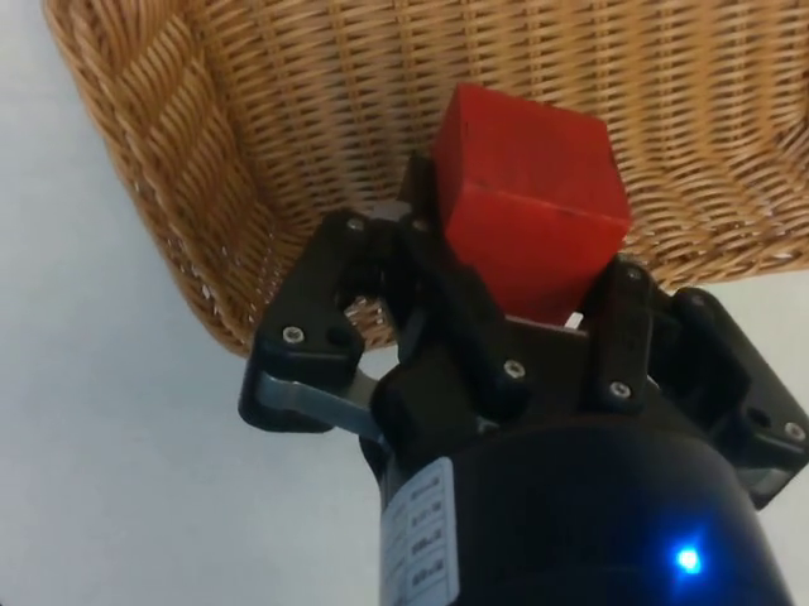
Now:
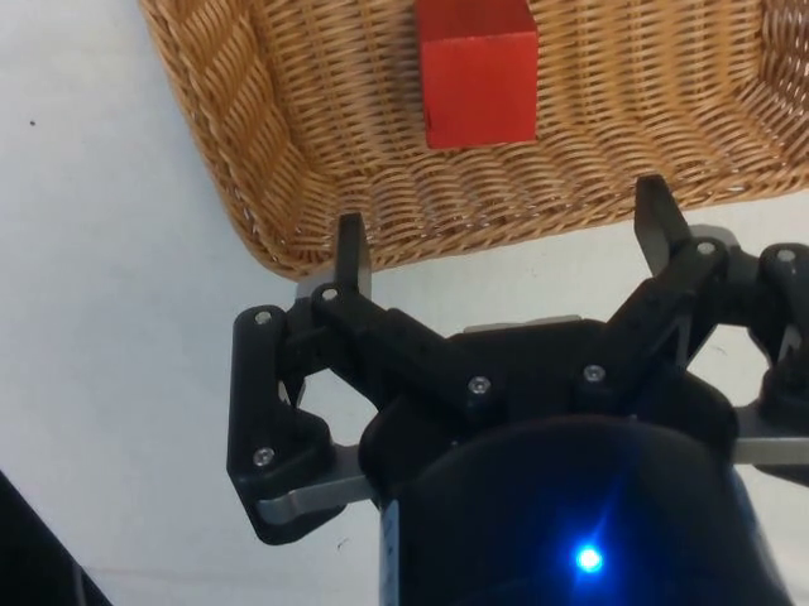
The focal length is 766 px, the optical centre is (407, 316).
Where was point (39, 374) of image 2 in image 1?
out of view
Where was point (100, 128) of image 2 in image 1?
[32, 185]
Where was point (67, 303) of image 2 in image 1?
[6, 376]
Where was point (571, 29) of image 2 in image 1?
[589, 70]
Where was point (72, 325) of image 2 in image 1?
[13, 398]
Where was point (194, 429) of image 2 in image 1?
[158, 503]
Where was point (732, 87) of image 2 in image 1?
[774, 132]
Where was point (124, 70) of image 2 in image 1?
[57, 119]
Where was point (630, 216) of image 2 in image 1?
hidden
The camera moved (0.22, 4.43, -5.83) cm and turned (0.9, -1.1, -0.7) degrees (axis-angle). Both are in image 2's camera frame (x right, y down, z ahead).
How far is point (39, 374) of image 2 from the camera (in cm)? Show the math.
Match in image 1: out of view, so can't triangulate
Depth by eye ~ 51.6 cm
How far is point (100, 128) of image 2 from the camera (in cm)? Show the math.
Match in image 1: (32, 185)
Lens distortion: small
Corrected for the turn = (32, 185) rotated by (-0.9, 1.1, 0.7) degrees = (53, 194)
Shift in y = 194 - 128 = 66 px
Pixels from centre = 194 - 316 = -122 px
Depth = (focal length * move down - pixels from centre * move ahead) / shift = (766 * 4.43 - (-122) * (-5.83)) / 66 = (3393.38 - 711.26) / 66 = 2682.12 / 66 = 40.6 cm
